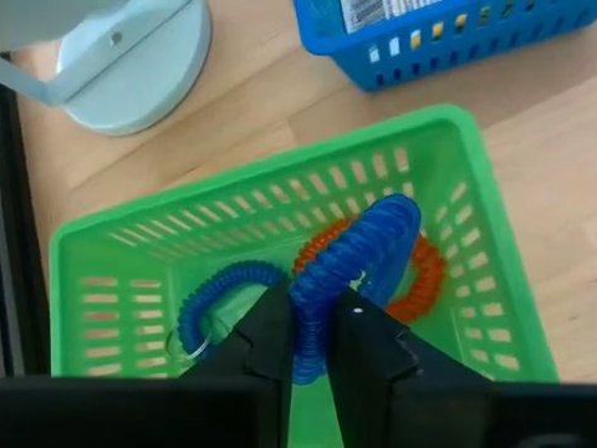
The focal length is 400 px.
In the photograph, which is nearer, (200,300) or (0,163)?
(200,300)

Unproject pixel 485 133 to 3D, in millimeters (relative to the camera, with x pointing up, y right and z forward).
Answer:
(36, 73, 164)

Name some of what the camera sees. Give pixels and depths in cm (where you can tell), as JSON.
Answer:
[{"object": "orange coiled band", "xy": [428, 280]}, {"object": "blue coiled band", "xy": [366, 248]}, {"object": "green basket", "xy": [276, 237], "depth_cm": 17.6}]

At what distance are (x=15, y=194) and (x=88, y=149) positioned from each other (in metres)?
0.055

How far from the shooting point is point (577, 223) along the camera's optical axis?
149 mm

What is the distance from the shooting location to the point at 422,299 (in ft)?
0.502

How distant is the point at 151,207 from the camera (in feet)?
0.450

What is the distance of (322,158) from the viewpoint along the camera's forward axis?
124mm

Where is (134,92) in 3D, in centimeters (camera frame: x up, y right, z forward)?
(7.2, -9.0, 21.5)

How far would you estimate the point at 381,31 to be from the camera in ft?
0.422

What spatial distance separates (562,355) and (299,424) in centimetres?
9.9

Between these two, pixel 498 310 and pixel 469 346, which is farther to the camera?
pixel 469 346

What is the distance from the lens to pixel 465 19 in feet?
0.445

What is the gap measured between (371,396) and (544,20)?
14.7 centimetres

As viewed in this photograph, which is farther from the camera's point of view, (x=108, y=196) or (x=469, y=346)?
(x=108, y=196)

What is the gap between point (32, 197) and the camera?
0.777 feet

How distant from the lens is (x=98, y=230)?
147 mm

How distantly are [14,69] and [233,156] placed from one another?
13.0 centimetres
